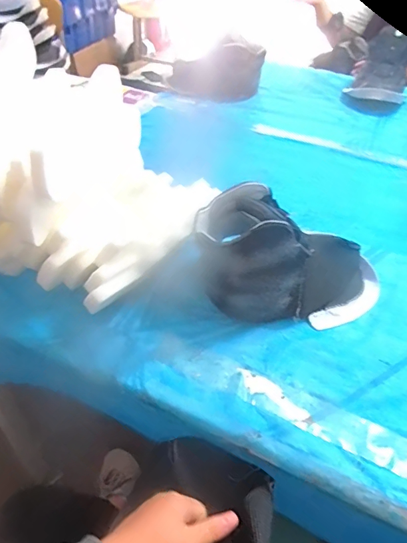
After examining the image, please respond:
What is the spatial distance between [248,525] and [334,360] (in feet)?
0.728

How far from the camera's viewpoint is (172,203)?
75.0 centimetres

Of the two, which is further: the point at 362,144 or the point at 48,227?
the point at 362,144

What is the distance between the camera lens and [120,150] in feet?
2.369

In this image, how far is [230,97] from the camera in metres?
1.193

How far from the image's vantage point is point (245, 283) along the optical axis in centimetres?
55.9

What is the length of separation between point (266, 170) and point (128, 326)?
0.491 m

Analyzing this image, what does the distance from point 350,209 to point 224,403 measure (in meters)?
0.489

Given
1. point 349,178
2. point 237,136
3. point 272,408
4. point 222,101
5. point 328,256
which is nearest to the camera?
point 272,408

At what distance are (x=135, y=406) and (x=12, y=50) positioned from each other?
0.555 metres

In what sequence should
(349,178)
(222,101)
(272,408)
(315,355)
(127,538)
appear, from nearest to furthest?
(127,538) < (272,408) < (315,355) < (349,178) < (222,101)

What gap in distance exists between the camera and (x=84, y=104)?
69.3cm

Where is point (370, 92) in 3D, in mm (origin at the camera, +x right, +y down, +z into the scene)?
(463, -496, 1201)

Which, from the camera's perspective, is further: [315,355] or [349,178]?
[349,178]

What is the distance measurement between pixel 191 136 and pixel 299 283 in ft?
1.943

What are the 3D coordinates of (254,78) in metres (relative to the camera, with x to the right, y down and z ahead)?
(0.139, -0.528, 1.190)

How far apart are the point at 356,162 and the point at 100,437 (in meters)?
0.974

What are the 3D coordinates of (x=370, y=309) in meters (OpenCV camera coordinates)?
(0.241, 0.054, 0.628)

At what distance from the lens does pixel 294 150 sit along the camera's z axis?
39.42 inches

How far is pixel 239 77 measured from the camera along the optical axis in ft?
3.830

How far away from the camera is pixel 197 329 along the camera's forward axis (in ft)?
1.959

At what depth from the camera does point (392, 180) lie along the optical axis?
91.8 cm

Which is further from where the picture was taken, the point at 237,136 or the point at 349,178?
the point at 237,136
